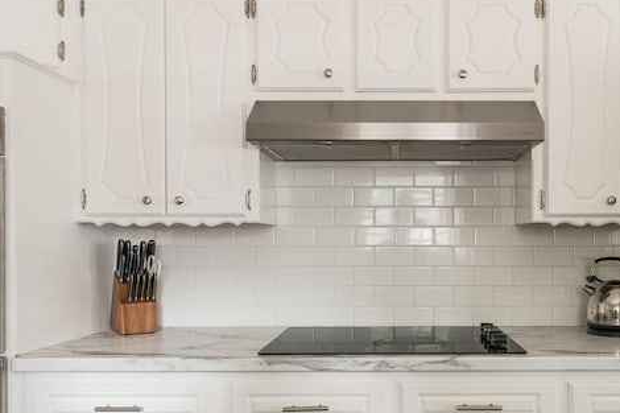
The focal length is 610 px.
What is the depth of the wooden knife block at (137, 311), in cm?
256.8
